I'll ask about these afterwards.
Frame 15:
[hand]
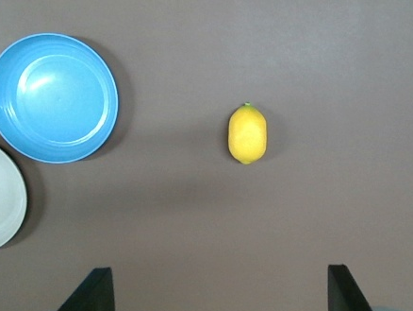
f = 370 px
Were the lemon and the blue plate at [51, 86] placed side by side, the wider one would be the blue plate.
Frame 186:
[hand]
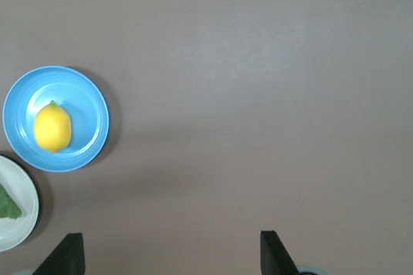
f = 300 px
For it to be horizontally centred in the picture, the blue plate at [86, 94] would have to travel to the right.
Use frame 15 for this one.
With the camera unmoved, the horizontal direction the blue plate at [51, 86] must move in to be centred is right.
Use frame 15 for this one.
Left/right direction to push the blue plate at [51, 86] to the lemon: right.
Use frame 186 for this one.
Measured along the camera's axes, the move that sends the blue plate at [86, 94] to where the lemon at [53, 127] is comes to 41 mm left, 63 mm down and 49 mm back.
